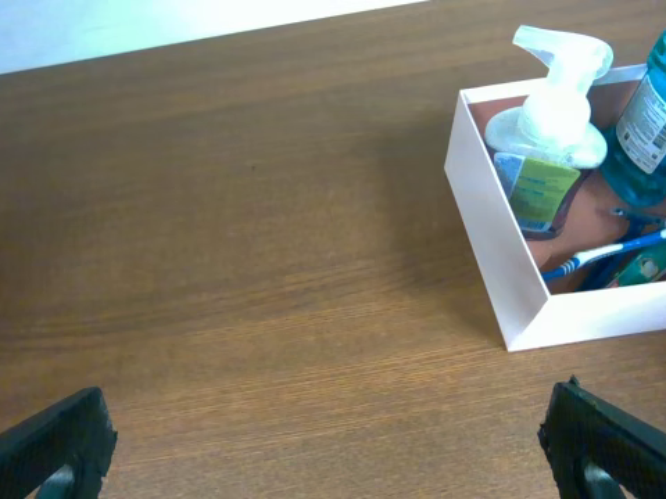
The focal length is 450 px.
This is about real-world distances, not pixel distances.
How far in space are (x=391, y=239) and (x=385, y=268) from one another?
3.1 cm

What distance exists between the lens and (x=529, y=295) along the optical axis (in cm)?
28.7

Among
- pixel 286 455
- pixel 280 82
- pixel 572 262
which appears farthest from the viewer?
pixel 280 82

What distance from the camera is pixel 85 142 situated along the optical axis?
0.503 meters

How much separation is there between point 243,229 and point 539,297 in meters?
0.259

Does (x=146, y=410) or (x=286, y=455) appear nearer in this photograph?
(x=286, y=455)

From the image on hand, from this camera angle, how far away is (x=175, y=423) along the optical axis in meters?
0.327

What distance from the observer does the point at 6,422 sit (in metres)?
0.336

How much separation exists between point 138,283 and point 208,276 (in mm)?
64

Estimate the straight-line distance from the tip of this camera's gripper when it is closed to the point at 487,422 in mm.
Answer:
258

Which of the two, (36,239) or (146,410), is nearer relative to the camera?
(146,410)

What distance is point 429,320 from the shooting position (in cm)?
35.7

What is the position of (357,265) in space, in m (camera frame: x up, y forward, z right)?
(-0.014, 0.389, 0.021)

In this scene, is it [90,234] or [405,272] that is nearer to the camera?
[405,272]

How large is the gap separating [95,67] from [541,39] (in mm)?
548

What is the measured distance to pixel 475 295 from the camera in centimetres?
36.5

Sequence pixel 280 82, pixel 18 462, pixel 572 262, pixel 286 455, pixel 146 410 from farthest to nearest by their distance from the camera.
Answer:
pixel 280 82, pixel 572 262, pixel 146 410, pixel 286 455, pixel 18 462

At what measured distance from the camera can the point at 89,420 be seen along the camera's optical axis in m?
0.087

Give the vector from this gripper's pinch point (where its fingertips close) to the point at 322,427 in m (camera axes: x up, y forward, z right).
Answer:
(-0.092, 0.223, -0.006)

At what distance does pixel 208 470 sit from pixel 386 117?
1.231 feet

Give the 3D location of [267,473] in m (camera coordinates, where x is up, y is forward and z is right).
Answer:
(-0.153, 0.305, -0.045)

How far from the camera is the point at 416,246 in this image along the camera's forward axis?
39.5cm

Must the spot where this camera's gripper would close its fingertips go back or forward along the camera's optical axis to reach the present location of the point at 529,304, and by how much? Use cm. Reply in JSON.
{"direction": "forward", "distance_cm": 19.3}

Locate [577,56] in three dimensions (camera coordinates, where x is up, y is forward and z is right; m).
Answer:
(0.115, 0.265, 0.145)

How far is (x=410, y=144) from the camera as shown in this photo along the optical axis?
46.2 centimetres

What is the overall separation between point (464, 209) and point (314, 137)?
178mm

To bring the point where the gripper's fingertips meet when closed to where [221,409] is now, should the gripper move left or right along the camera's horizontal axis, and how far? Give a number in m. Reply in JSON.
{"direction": "left", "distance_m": 0.081}
